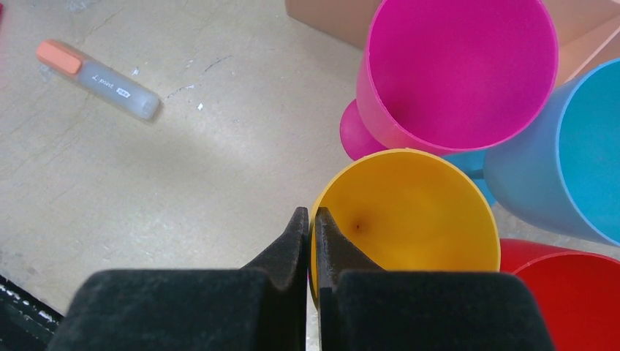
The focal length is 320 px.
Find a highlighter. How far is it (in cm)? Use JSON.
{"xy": [69, 62], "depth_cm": 28.3}
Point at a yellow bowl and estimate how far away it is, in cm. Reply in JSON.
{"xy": [406, 204], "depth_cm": 16.7}
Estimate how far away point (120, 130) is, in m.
0.298
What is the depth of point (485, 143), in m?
0.140
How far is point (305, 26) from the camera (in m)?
0.304
